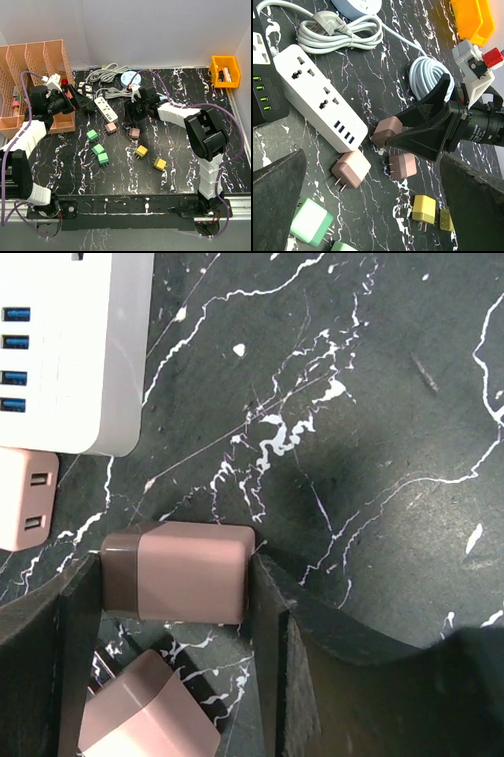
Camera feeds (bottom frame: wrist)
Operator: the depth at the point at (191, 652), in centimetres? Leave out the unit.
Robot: 18.0
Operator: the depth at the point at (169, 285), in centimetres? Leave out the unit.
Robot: 16.9
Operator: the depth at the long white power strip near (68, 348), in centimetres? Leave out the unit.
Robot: 14.6
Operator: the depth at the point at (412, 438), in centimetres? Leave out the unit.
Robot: 15.8
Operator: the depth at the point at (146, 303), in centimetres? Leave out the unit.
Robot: 16.8
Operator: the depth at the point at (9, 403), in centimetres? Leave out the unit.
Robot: 15.5
